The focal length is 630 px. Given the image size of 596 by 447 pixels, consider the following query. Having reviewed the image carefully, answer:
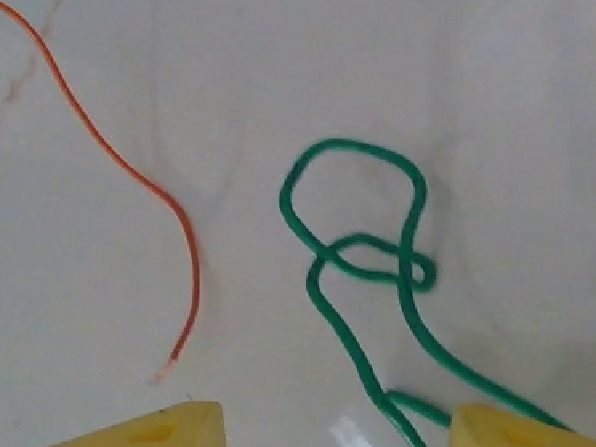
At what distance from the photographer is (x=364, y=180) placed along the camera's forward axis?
14.8 cm

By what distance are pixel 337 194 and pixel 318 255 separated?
0.051 ft

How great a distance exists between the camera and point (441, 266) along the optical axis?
138 mm

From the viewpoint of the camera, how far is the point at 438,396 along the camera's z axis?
0.447 ft

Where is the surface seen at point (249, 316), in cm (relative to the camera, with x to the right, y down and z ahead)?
(-1.2, 2.4, 16.2)

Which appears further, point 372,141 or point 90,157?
point 90,157

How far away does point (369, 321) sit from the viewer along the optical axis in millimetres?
146

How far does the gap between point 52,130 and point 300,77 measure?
0.300ft

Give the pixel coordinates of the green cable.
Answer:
[356,255]

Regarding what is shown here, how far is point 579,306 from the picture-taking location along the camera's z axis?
0.123 metres

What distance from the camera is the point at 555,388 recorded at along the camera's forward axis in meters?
0.125

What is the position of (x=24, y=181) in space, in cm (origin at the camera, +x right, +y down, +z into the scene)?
(-8.9, -1.4, 20.9)

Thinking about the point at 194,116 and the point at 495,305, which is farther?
the point at 194,116

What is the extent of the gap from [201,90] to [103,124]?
37mm

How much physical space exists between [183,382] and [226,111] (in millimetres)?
74

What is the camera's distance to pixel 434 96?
0.462 feet

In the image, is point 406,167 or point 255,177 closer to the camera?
point 406,167

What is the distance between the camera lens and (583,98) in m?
0.125
